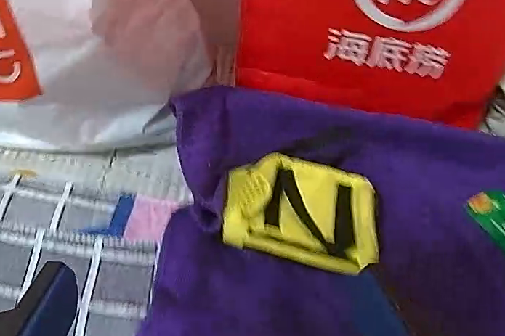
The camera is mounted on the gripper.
To reach the yellow pouch, the white plastic bag seen at column 43, row 22 would have to move horizontally in the image, toward the right.
Sliding the white plastic bag seen at column 43, row 22 over to the yellow pouch would move it in the image in this vertical direction: down.
